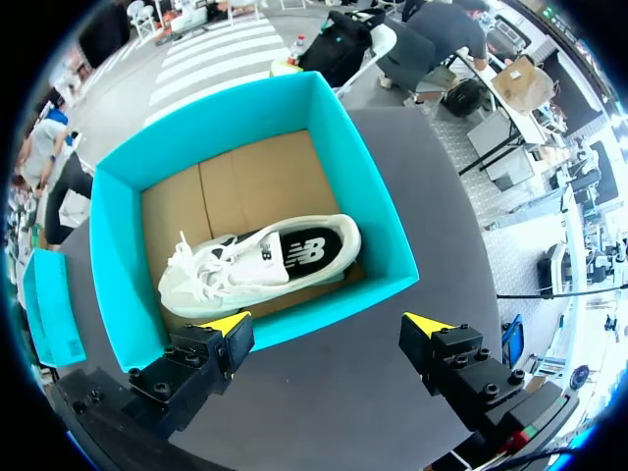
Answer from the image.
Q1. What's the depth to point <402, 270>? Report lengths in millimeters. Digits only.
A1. 207

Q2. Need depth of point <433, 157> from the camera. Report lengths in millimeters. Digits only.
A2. 400

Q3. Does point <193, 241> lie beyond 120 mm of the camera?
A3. yes

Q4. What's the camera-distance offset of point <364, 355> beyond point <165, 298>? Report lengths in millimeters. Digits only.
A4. 93

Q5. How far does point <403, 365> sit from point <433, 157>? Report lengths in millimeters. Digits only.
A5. 439

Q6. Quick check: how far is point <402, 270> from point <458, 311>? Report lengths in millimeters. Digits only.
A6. 258

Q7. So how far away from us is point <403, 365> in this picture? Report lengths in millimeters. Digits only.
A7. 309

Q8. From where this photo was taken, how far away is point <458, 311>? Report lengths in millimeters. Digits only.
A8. 343

